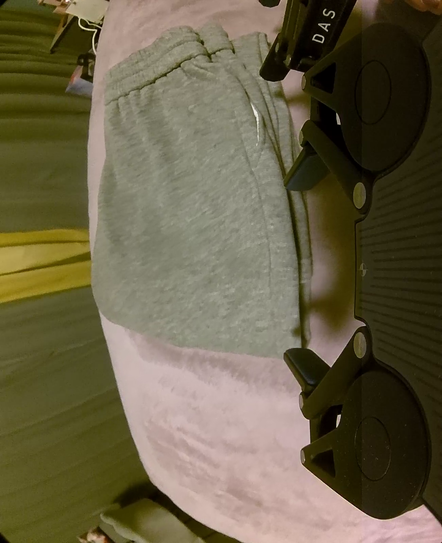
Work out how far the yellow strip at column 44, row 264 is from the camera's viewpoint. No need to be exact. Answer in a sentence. Looking through the camera, the yellow strip at column 44, row 264 is about 85 centimetres away.
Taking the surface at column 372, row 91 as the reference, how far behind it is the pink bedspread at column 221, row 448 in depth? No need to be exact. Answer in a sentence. The offset in depth of the pink bedspread at column 221, row 448 relative to the surface at column 372, row 91 is 26 centimetres.
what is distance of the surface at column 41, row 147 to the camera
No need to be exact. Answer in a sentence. From where the picture was taken, the surface at column 41, row 147 is about 84 centimetres away.
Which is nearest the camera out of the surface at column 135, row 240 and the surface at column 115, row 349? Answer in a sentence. Between the surface at column 135, row 240 and the surface at column 115, row 349, the lens is nearest to the surface at column 135, row 240.
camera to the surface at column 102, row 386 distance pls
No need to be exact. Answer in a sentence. The depth of the surface at column 102, row 386 is 97 centimetres.
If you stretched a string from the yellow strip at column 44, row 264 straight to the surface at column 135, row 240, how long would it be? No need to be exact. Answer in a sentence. Going straight from the yellow strip at column 44, row 264 to the surface at column 135, row 240 covers 89 centimetres.
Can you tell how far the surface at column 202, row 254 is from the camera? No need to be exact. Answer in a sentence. From where the picture was taken, the surface at column 202, row 254 is about 21 centimetres away.
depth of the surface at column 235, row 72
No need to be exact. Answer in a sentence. Looking through the camera, the surface at column 235, row 72 is about 19 centimetres away.
